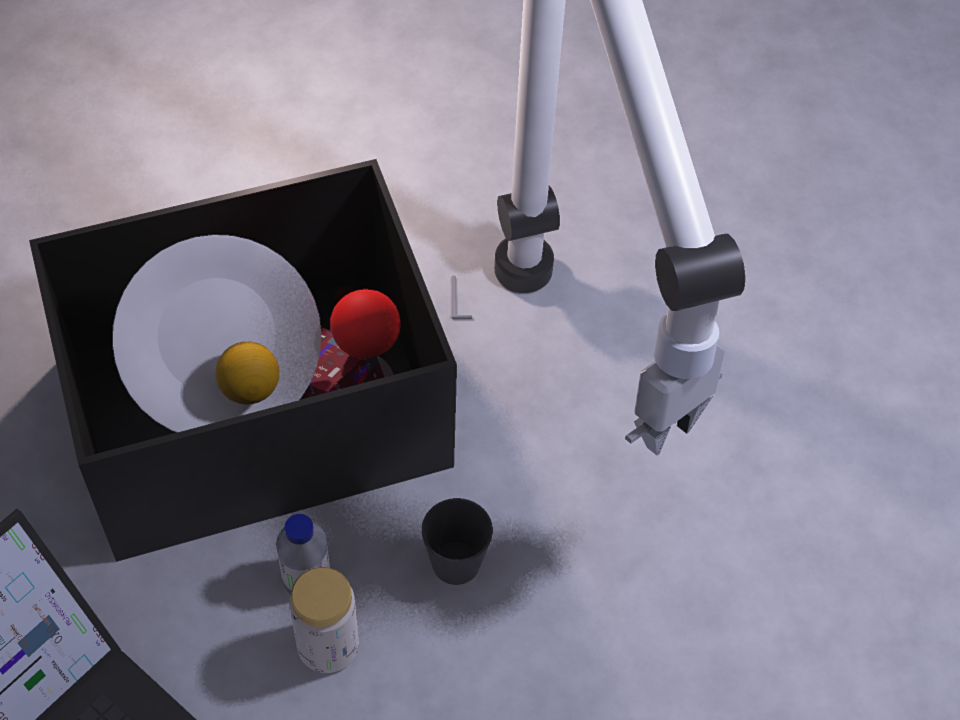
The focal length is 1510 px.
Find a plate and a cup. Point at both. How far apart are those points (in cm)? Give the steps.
Plate: at (207, 319), depth ≈ 166.6 cm
Cup: at (456, 539), depth ≈ 171.5 cm
Difference across the image ≈ 37.0 cm
Depth difference = 171.5 − 166.6 = 4.9 cm
Straight-line distance = √(difference across the image² + depth difference²) = √(37.0² + 4.9²) = 37.3 cm
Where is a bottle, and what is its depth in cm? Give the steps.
Location: (300, 548)
Edge pixels: (278, 557), (327, 548)
Size in the image = √((327 − 278)² + (557 − 548)²) = 50 px
True size ≈ 5.3 cm
Depth = focal length × true size / size in the image = 1510 × 5.3 / 50 = 160.1 cm
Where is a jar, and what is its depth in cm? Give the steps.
Location: (324, 619)
Edge pixels: (293, 624), (355, 615)
Size in the image = √((355 − 293)² + (624 − 615)²) = 63 px
True size ≈ 6.4 cm
Depth = focal length × true size / size in the image = 1510 × 6.4 / 63 = 153.4 cm
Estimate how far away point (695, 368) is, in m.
1.392
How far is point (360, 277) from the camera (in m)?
1.913
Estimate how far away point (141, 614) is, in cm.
166.4
